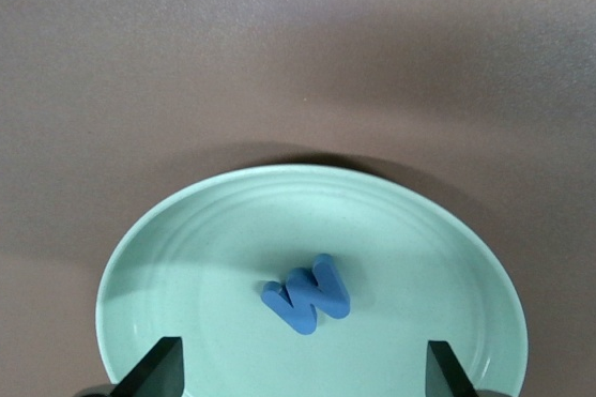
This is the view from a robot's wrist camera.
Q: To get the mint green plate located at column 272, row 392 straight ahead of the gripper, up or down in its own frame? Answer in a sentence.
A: Shift down.
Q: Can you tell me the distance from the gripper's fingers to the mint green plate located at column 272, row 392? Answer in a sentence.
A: The gap is 8.5 cm.
